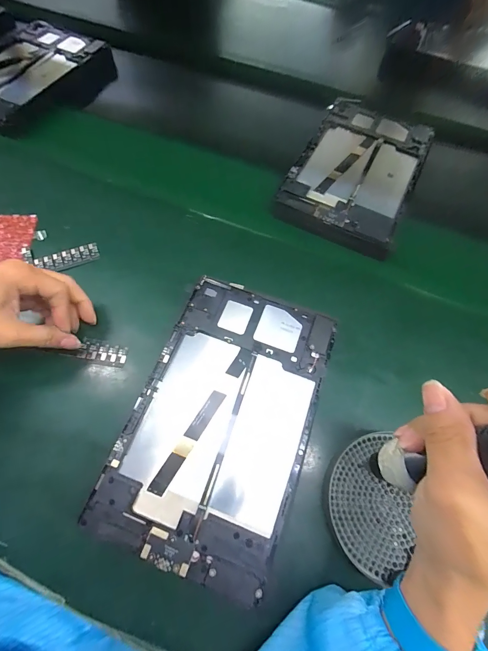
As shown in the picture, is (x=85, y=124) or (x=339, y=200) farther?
(x=85, y=124)

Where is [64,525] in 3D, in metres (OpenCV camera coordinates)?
(-0.153, 0.170, 0.267)

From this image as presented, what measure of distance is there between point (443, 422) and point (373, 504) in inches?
5.64

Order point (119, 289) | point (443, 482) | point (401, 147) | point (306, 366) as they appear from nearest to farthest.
1. point (443, 482)
2. point (306, 366)
3. point (119, 289)
4. point (401, 147)

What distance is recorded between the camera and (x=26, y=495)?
0.890ft

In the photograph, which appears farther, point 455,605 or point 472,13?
point 472,13

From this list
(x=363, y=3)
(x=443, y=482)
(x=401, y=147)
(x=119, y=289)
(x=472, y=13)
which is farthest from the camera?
(x=363, y=3)

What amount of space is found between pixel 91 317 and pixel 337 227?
11.53 inches

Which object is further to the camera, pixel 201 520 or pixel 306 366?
pixel 306 366

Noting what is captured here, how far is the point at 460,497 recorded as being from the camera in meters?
0.148

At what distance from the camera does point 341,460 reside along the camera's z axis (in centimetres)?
27.8

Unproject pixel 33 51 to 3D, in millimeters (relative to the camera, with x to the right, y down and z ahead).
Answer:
(-336, -437, 500)

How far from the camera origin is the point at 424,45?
0.583 m

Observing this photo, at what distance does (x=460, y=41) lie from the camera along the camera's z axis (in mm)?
561

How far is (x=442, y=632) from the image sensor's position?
162 millimetres

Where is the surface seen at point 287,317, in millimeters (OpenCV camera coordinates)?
(44, -8, 315)

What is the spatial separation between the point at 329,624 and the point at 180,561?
0.108 meters

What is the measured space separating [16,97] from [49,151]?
3.66 inches

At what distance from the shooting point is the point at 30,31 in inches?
20.64

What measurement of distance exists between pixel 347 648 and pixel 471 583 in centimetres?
8.2

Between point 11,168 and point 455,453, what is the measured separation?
61.6 cm

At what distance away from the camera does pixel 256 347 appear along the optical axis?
30.0 centimetres

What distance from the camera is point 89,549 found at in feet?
0.881
